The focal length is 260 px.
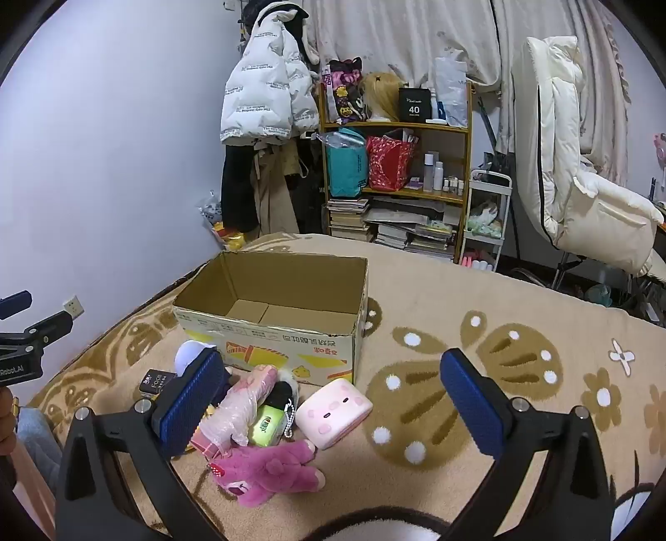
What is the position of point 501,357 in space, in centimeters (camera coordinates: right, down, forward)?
(25.8, 12.4, 31.3)

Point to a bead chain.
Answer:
(289, 420)

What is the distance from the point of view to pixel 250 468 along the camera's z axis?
0.19 meters

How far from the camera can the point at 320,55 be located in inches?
39.89

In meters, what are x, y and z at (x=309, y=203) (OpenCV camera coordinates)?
(-0.122, -0.389, 1.343)

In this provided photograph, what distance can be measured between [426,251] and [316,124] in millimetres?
813

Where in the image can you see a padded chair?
(583,183)

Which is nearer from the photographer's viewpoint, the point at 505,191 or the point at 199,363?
the point at 199,363

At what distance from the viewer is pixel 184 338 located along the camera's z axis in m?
0.39

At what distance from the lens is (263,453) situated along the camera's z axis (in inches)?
8.00

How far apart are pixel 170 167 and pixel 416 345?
1.31 metres

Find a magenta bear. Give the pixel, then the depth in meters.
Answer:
(267, 470), 0.184 meters

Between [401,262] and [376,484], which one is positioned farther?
[401,262]

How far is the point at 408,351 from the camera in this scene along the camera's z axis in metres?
0.35

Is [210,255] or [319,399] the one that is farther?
[210,255]

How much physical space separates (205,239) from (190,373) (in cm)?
145.0

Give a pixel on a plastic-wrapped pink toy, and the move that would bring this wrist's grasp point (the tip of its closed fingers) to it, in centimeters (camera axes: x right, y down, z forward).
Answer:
(246, 404), offset (-9.1, 9.8, 10.6)

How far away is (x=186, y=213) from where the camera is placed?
1182 mm

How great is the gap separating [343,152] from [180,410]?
115.9cm

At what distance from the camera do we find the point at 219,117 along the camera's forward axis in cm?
114.7

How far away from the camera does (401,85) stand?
902mm

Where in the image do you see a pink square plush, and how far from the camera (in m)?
(337, 412), 0.235 m
